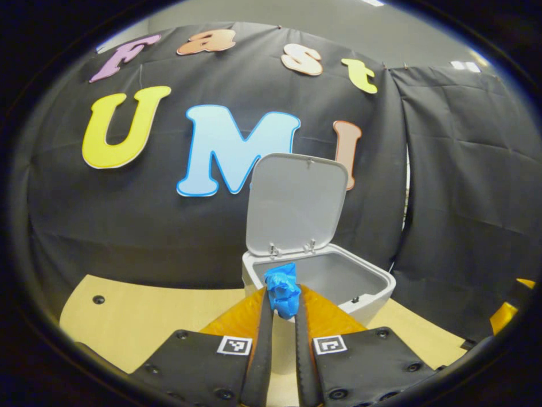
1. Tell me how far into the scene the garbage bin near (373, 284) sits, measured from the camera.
Around 10.7 inches.
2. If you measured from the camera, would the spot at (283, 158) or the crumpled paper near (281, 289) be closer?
The crumpled paper near (281, 289), by the look of it.
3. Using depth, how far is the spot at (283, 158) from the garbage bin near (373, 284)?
Roughly 12.1 inches in a straight line.
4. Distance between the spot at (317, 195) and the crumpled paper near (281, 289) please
Estimated: 10.0 inches.
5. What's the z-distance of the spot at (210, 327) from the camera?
3.0 inches.
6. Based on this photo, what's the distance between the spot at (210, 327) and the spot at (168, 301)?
Looks like 20.9 inches.
